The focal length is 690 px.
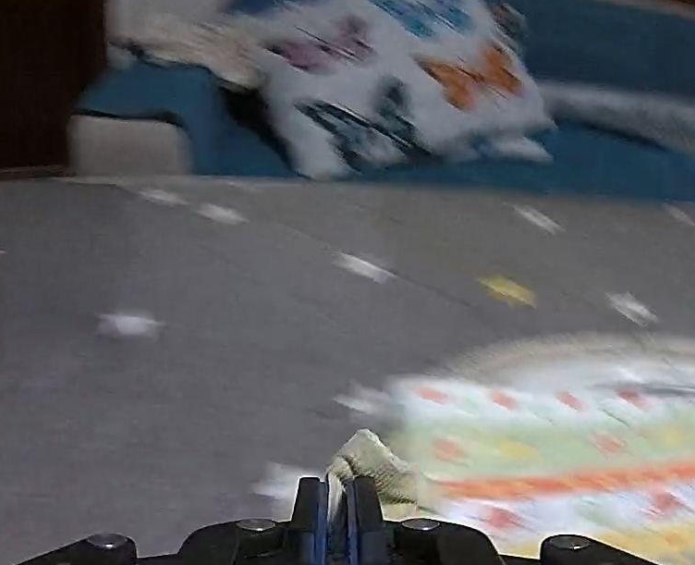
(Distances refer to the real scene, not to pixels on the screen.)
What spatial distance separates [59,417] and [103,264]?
0.437 feet

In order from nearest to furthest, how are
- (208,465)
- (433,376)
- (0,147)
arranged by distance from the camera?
(208,465), (433,376), (0,147)

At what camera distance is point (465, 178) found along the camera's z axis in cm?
137.4

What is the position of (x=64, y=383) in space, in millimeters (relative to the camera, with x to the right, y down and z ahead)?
(-132, 46, 299)

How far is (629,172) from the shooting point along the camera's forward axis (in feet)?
4.931

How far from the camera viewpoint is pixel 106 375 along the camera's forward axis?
1.003 feet

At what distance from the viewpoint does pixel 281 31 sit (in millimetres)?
1441

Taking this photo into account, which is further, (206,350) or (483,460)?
(206,350)

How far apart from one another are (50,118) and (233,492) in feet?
6.742

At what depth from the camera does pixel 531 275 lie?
1.338ft

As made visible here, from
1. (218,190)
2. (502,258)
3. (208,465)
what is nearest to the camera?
(208,465)

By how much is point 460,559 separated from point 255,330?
260 mm

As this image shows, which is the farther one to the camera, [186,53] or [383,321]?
[186,53]

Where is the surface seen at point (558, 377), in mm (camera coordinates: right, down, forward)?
(104, 46, 325)

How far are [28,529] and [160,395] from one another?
9.0cm

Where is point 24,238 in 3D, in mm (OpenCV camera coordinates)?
(-211, -31, 416)

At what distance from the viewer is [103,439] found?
27.0cm

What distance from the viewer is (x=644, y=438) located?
28.8 centimetres

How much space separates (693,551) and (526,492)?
0.074 metres

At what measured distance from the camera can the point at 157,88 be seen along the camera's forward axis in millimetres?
1157

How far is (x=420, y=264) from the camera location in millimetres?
412

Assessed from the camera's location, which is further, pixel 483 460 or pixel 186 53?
pixel 186 53

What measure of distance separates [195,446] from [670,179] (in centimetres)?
153.7
